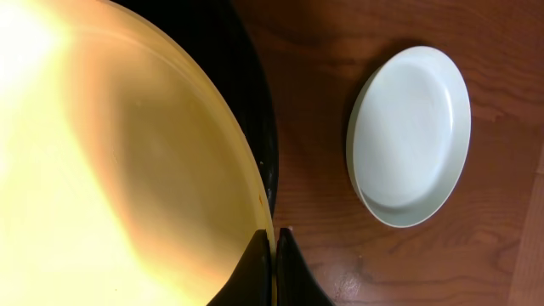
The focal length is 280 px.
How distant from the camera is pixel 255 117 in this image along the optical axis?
20.5 cm

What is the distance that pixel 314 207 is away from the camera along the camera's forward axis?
257 millimetres

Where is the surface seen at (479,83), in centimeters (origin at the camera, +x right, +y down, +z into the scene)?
(27.4, -8.9, 35.5)

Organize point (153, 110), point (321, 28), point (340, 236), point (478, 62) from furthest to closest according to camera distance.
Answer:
point (478, 62), point (340, 236), point (321, 28), point (153, 110)

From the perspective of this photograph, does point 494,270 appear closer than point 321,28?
No

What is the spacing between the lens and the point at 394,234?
31.7 centimetres

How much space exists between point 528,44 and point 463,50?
0.531ft

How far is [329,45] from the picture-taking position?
240mm

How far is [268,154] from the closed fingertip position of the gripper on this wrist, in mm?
123

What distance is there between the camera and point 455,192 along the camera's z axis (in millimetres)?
363

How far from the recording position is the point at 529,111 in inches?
16.85

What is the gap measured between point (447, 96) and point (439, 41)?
0.205 feet

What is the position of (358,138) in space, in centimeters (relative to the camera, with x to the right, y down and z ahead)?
(8.5, -1.3, 26.4)

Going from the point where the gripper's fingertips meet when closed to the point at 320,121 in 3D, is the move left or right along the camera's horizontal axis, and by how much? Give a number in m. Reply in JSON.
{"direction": "right", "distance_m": 0.046}

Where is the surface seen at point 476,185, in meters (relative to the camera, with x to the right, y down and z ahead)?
(0.292, 0.048, 0.386)

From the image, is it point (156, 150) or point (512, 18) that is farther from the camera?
point (512, 18)

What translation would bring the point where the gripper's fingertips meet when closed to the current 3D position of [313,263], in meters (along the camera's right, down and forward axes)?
(0.042, 0.074, 0.171)

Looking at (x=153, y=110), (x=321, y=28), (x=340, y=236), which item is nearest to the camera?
(x=153, y=110)

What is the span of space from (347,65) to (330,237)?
0.165 m

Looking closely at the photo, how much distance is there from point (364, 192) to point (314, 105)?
10.4 cm

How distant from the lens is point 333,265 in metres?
0.279

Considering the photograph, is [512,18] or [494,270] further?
[494,270]

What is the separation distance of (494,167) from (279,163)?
0.365 metres

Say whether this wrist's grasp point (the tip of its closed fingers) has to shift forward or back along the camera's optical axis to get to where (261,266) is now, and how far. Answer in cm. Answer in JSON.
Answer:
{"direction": "back", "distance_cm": 2.6}

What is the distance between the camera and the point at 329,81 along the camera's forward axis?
24.5cm

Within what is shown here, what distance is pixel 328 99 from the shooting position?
0.810 ft

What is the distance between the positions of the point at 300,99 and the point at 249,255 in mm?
178
